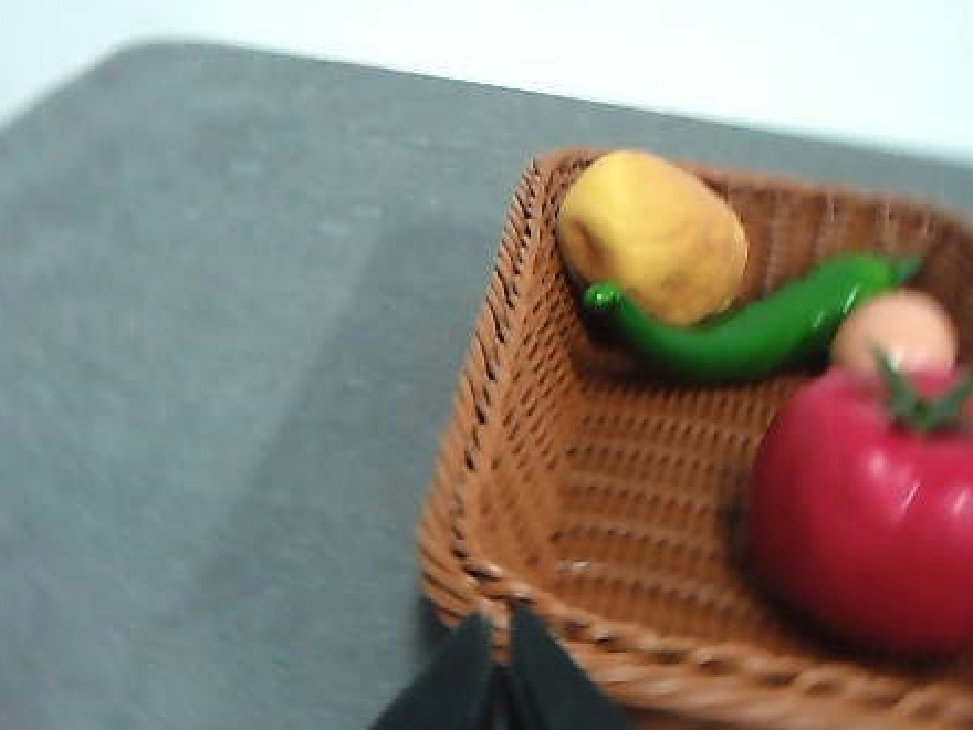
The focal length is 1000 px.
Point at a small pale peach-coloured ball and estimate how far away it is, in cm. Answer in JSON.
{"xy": [894, 328], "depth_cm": 36.7}
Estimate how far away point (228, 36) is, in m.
0.693
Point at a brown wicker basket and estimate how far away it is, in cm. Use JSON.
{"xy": [542, 476], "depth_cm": 30.5}
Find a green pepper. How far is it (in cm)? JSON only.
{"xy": [761, 324], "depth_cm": 38.3}
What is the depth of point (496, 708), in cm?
12.6
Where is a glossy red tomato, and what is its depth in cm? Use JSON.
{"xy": [907, 507], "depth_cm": 24.3}
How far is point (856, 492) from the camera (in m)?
0.249
